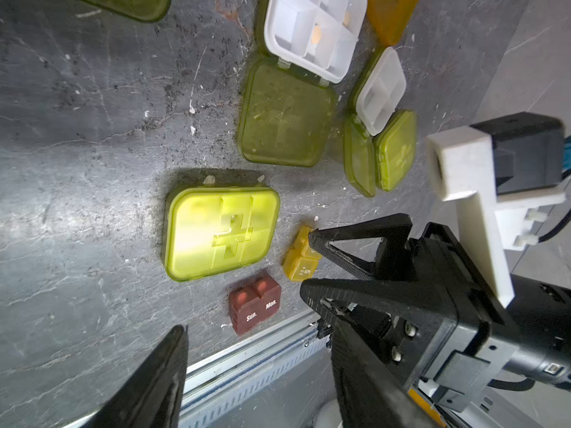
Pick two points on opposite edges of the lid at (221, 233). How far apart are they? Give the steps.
Real size ≈ 6.9 cm
Edge pixels: (220, 187), (222, 271)
Apparent size = √((222 - 220)² + (271 - 187)²) = 84 px
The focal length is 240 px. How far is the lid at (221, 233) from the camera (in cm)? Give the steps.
Distance from the camera = focal length × real size / apparent size = 240 × 6.9 / 84 = 19.7 cm
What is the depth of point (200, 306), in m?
0.234
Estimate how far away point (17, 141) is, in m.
0.115
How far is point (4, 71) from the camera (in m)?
0.104
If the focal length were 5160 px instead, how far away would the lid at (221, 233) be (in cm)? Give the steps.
Distance from the camera = focal length × real size / apparent size = 5160 × 6.9 / 84 = 423.9 cm
